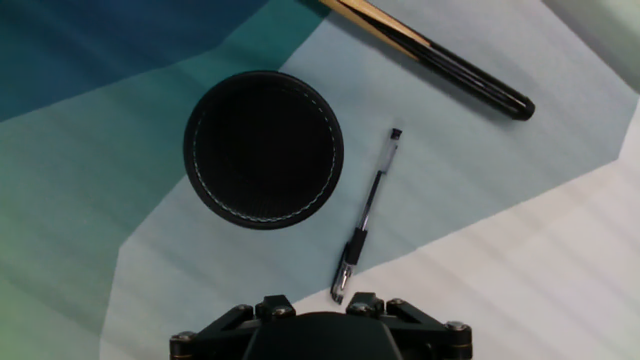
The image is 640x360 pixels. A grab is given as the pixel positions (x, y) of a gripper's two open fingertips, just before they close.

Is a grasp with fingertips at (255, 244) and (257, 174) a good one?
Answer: Yes

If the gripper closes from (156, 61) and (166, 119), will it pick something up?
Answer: No

